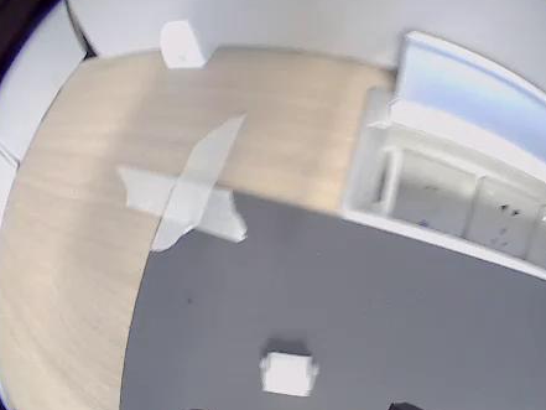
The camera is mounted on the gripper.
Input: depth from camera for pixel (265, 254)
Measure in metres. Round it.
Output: approximately 0.21 m
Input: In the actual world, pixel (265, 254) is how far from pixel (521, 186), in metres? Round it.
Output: approximately 0.26 m
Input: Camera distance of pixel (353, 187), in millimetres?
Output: approximately 218 mm
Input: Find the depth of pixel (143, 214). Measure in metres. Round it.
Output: approximately 0.24 m
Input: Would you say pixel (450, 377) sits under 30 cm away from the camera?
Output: yes
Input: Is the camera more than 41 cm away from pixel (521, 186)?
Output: no
